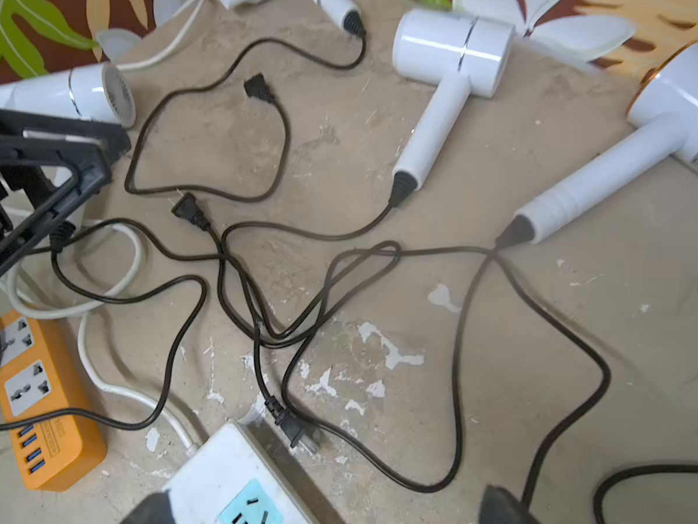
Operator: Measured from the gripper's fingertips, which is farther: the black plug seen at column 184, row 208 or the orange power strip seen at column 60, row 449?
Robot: the black plug
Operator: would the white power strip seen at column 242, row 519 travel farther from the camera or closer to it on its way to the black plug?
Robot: farther
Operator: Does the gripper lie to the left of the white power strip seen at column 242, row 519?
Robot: no
